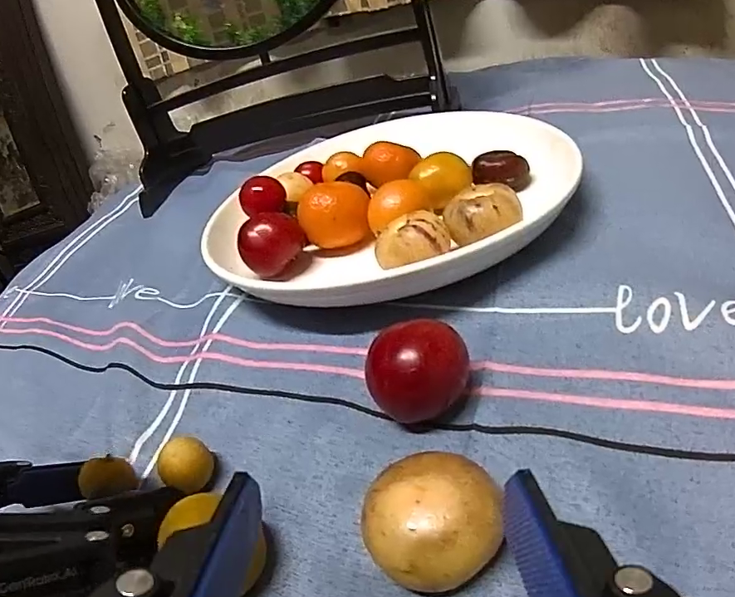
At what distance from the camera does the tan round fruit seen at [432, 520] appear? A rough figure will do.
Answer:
~14 cm
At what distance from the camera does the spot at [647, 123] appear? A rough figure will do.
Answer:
~35 cm
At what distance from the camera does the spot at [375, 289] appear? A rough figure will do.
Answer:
~24 cm
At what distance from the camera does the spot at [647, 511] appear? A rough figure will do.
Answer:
~14 cm
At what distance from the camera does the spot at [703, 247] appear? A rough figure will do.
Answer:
~23 cm
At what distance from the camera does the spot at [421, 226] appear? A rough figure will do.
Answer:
~25 cm
